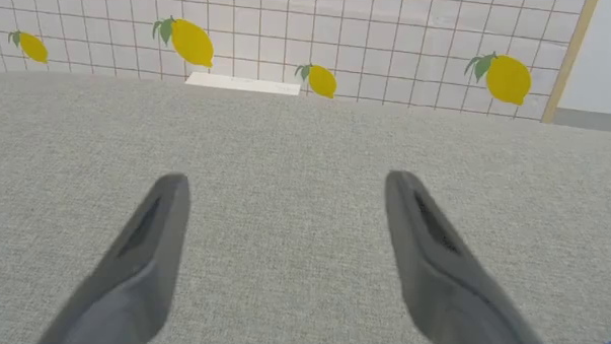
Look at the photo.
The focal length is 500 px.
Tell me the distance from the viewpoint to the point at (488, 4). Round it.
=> The point at (488, 4) has a depth from the camera of 86 centimeters.
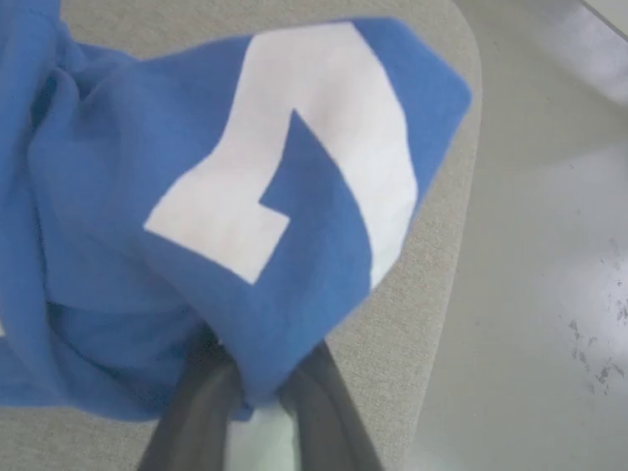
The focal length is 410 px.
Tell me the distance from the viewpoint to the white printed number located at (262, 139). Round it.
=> The white printed number located at (262, 139) has a depth from the camera of 8 centimeters.
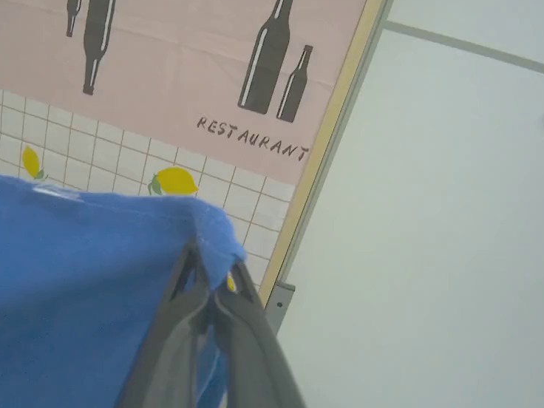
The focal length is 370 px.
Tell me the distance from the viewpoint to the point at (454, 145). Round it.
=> The point at (454, 145) has a depth from the camera of 72 centimeters.
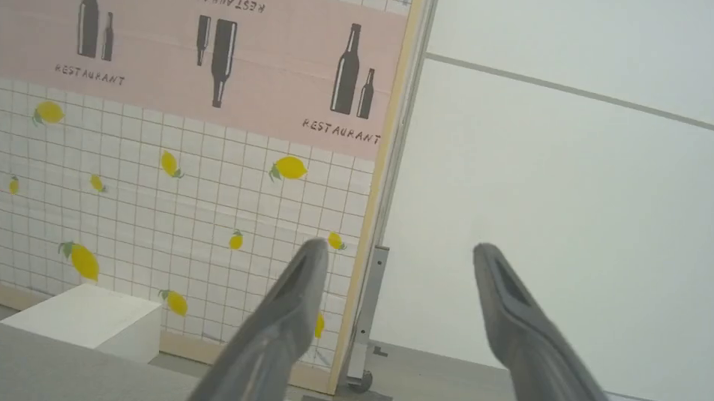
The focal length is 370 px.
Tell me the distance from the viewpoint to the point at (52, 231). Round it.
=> The point at (52, 231) has a depth from the camera of 99 centimeters.
